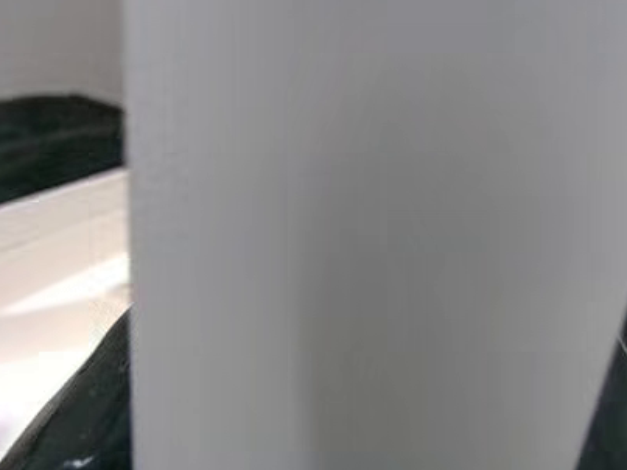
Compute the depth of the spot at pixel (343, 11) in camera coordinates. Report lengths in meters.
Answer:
Seen from the camera, the spot at pixel (343, 11) lies at a depth of 0.052 meters.
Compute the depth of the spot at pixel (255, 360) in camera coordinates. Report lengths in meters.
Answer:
Seen from the camera, the spot at pixel (255, 360) lies at a depth of 0.062 meters.
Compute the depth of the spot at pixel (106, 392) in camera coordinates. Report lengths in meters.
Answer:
Seen from the camera, the spot at pixel (106, 392) lies at a depth of 0.068 meters.
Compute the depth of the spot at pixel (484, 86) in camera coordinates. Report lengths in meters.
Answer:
Seen from the camera, the spot at pixel (484, 86) lies at a depth of 0.055 meters.
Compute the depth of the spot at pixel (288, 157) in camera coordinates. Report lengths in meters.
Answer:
Seen from the camera, the spot at pixel (288, 157) lies at a depth of 0.056 meters.
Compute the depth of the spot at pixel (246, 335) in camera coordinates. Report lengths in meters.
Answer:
Seen from the camera, the spot at pixel (246, 335) lies at a depth of 0.061 meters.
